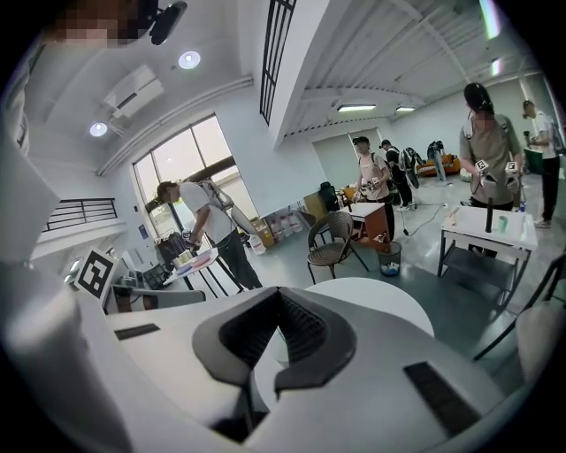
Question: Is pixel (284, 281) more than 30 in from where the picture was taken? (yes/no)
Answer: yes

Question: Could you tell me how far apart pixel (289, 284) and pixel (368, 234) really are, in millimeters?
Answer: 1273 mm

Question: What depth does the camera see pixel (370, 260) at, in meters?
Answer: 1.365 m

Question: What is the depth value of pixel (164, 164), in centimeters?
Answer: 352.6 cm

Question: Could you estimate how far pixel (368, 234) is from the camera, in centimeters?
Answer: 152.7 cm

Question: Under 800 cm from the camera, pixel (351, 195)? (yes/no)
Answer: yes

